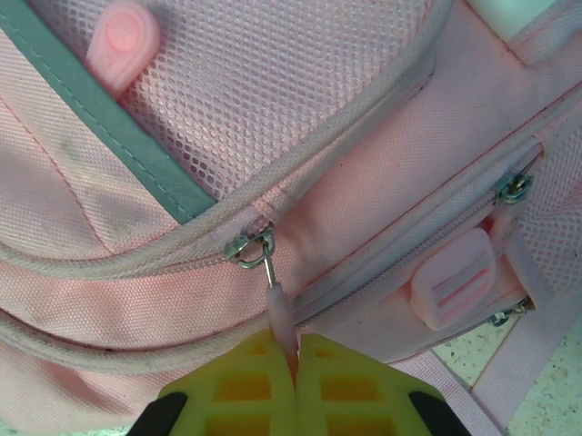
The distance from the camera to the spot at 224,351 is 9.6 cm.
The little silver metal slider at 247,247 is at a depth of 8.5 cm.
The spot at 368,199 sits 9.4 cm from the camera.
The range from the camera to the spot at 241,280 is 9.4 cm.
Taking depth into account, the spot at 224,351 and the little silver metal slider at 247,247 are 3.2 cm apart.
